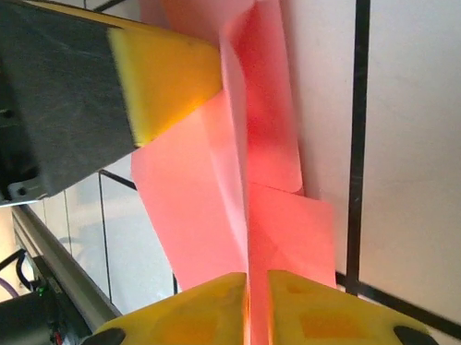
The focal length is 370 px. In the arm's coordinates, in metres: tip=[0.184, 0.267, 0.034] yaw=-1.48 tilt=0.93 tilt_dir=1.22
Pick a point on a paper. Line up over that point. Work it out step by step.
Paper: at (218, 180)
Going straight down, the gripper lands at: (312, 267)
Gap right in the image ≈ -0.042 m
Gap up in the image ≈ 0.021 m
Image right, in the arm's axes = (cos(yaw), sin(yaw)) = (cos(-1.48), sin(-1.48)) = (0.091, -0.996)
Image up, in the arm's axes = (-sin(yaw), cos(yaw)) = (0.996, 0.091)
Move = gap right · image right + gap up · image up = -0.042 · (0.091, -0.996) + 0.021 · (0.996, 0.091) = (0.017, 0.044) m
Goal = tip + move = (0.184, 0.267) + (0.017, 0.044) = (0.201, 0.311) m
Distance to move = √(0.017² + 0.044²) = 0.047 m
Lined up before the move (within 0.02 m)? 0.047 ≥ 0.02, so no
